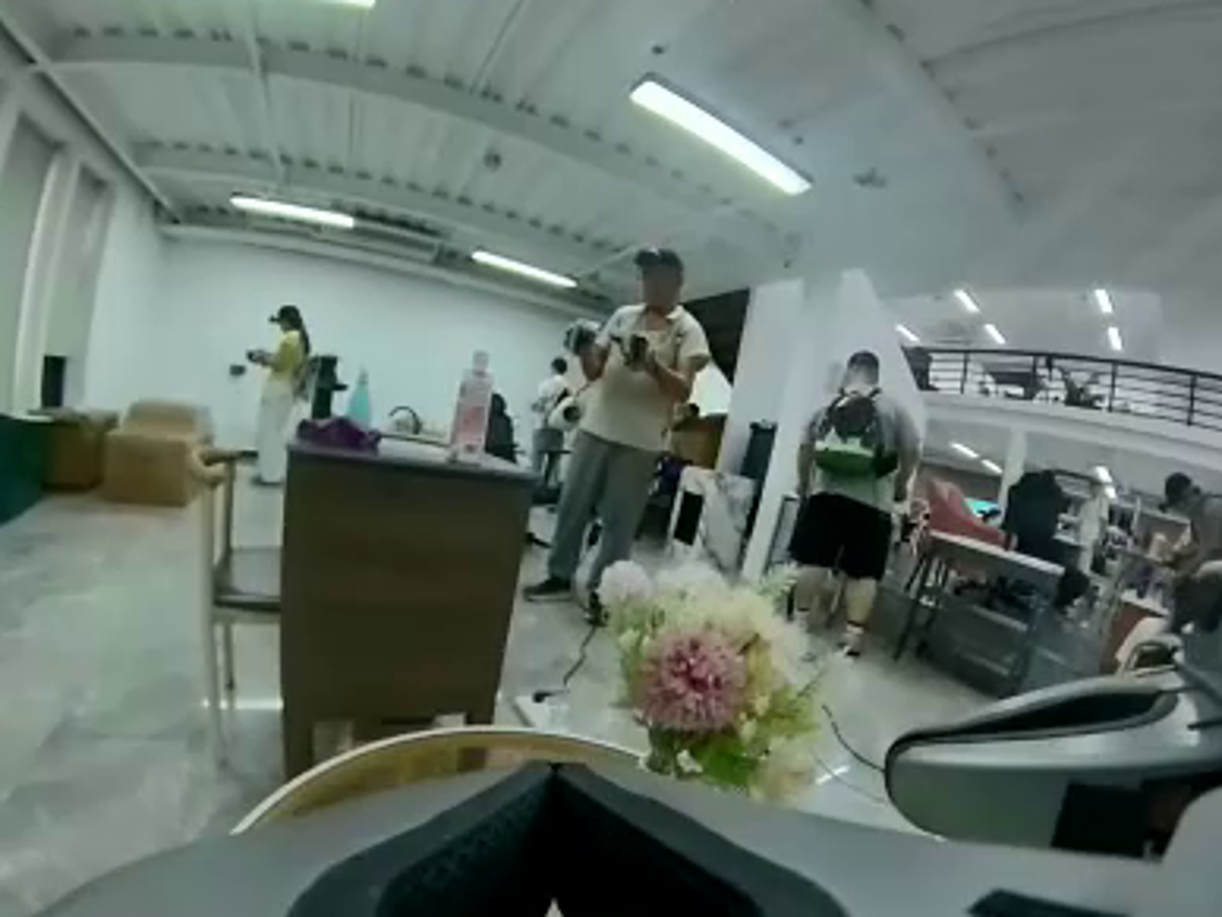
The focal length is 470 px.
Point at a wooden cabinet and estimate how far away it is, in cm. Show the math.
Position in the image: (404, 594)
Edges: (280, 605), (512, 620)
Span in pixels = √((512 − 280)² + (620 − 605)²) = 232 px
Real span ≈ 45.4 cm
Distance = focal length × real span ÷ span in pixels = 470 × 45.4 ÷ 232 = 92.0 cm
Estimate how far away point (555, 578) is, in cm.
235.0
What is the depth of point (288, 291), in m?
4.293
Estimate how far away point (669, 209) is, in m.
3.356
